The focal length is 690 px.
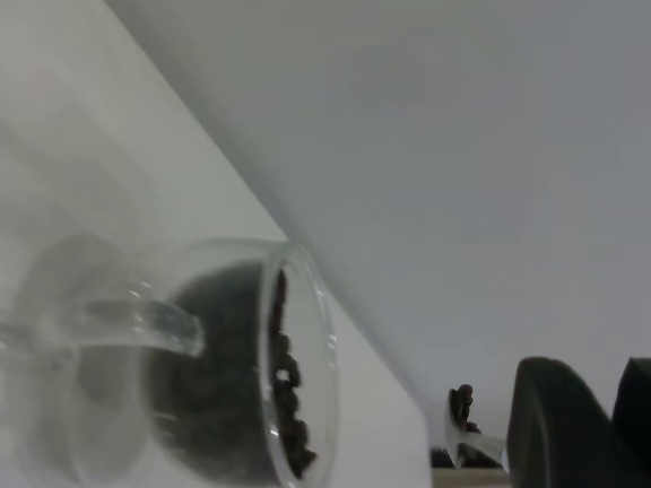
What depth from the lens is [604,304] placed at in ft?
2.173

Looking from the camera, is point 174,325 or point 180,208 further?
point 180,208

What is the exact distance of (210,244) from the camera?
1.190 ft

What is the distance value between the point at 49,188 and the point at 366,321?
18.36 inches

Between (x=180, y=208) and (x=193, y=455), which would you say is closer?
(x=193, y=455)

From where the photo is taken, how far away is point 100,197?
0.271 metres

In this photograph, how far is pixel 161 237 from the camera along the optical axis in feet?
1.031

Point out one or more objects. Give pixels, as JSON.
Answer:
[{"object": "glass coffee cup", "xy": [182, 368]}, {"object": "loaded spoon bowl", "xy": [462, 417]}]

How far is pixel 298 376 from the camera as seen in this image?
243 mm

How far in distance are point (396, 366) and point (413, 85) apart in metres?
0.486

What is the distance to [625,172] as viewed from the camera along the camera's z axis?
1.499 feet

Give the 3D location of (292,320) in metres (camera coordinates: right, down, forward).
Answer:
(-0.012, 0.028, 0.256)

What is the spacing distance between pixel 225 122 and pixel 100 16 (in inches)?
4.54

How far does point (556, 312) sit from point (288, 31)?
44.8 centimetres

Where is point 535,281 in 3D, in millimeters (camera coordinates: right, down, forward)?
(184, 33, 611)

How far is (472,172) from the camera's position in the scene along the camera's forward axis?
0.453 meters

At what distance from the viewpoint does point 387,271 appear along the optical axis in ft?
1.903

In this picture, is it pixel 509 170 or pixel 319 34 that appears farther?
pixel 509 170
